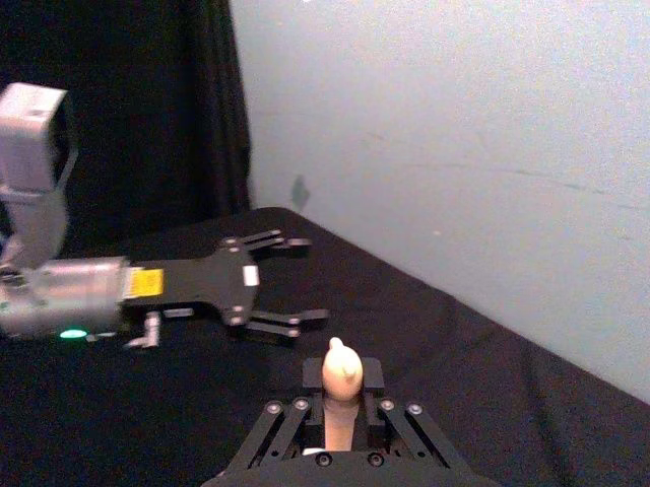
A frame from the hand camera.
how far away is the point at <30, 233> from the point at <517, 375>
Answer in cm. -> 40.9 centimeters
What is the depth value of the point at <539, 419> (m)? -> 0.337 meters
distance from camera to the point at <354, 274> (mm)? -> 575 millimeters
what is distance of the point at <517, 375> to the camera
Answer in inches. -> 15.0 inches
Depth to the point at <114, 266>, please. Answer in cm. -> 28.5 centimeters
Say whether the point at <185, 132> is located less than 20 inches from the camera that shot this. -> No
